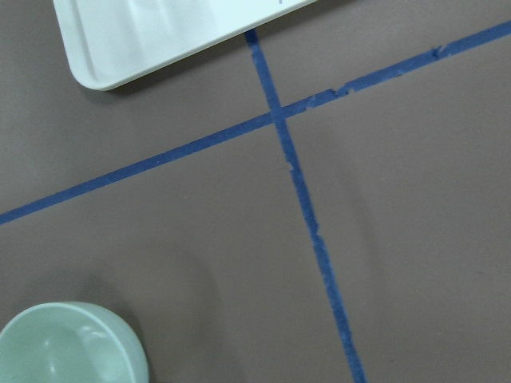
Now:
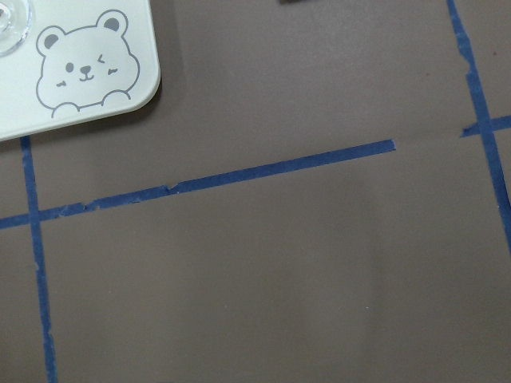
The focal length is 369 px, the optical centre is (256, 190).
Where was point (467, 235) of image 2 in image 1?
out of view
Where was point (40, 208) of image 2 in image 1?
[282, 104]
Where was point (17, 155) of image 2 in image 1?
[244, 53]
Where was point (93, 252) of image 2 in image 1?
[354, 140]
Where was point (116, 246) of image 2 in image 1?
[382, 128]
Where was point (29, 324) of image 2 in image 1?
[293, 228]
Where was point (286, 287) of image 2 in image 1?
out of view
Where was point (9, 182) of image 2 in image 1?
[240, 83]
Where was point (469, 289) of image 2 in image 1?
out of view
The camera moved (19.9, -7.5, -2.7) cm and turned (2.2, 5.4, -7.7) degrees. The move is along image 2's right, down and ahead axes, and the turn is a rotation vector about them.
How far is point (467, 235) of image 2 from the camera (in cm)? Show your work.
In image 1: out of view, so can't triangulate
Depth: about 29.0 cm
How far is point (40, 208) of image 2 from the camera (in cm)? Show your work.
In image 1: (282, 104)
Lens distortion: small
Without the rotation = (282, 104) rotated by (-2.2, -5.4, 7.7) degrees = (257, 121)
Shift in x = 257 - 40 = 217 px
Pixels from centre = 257 - 256 = 1 px
Depth = (focal length * move right - pixels from centre * move ahead) / shift = (369 * 19.9 - 1 * (-2.7)) / 217 = (7343.1 - (-2.7)) / 217 = 7345.8 / 217 = 33.9 cm
